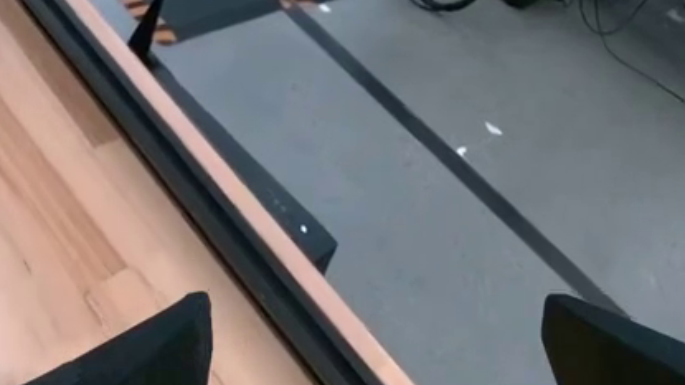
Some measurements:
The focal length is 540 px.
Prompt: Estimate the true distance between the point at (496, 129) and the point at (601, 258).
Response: 0.49 meters

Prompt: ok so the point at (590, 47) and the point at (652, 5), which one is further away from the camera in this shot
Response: the point at (652, 5)

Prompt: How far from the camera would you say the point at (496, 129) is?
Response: 1.67 meters

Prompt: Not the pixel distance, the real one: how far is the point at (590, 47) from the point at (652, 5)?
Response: 0.58 meters

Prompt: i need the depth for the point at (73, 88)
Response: 0.33 meters

